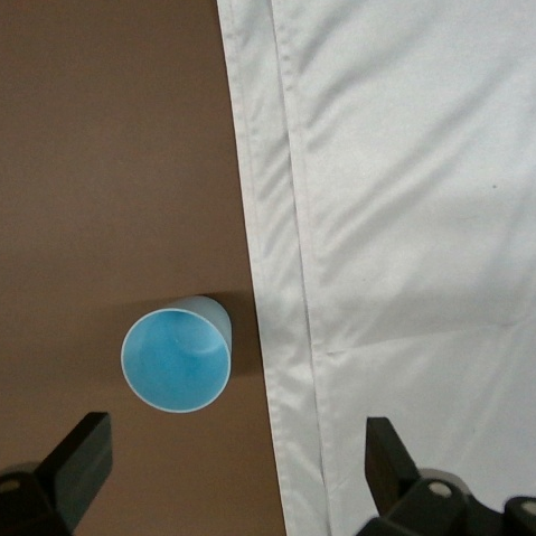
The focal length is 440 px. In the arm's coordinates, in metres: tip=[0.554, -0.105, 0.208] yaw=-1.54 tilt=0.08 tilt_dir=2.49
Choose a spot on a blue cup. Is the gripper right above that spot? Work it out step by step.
Blue cup: pixel (176, 359)
Going straight down, the gripper lands at: (266, 308)
Offset right in the picture ≈ -0.076 m
Offset up in the picture ≈ -0.040 m
Picture right, in the arm's axes = (cos(yaw), sin(yaw)) = (cos(-1.54), sin(-1.54)) = (0.031, -1.000)
Picture up, in the arm's axes = (-sin(yaw), cos(yaw)) = (1.000, 0.031)
Move = offset right * picture right + offset up * picture up = -0.076 * (0.031, -1.000) + (-0.040) * (1.000, 0.031) = (-0.042, 0.075) m
New position = tip + move = (0.554, -0.105) + (-0.042, 0.075) = (0.512, -0.030) m
Length of the move = sqrt((-0.042)^2 + 0.075^2) = 0.086 m
Lined up (within 0.02 m)? 0.086 >= 0.02, so no
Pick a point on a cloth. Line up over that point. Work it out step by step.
Cloth: pixel (442, 223)
Going straight down, the gripper lands at: (266, 308)
Offset right in the picture ≈ 0.145 m
Offset up in the picture ≈ 0.071 m
Picture right, in the arm's axes = (cos(yaw), sin(yaw)) = (cos(-1.54), sin(-1.54)) = (0.031, -1.000)
Picture up, in the arm's axes = (-sin(yaw), cos(yaw)) = (1.000, 0.031)
Move = offset right * picture right + offset up * picture up = 0.145 * (0.031, -1.000) + 0.071 * (1.000, 0.031) = (0.075, -0.143) m
New position = tip + move = (0.554, -0.105) + (0.075, -0.143) = (0.629, -0.248) m
Length of the move = sqrt(0.075^2 + (-0.143)^2) = 0.161 m
Lined up already (within 0.02 m)? 0.161 >= 0.02, so no
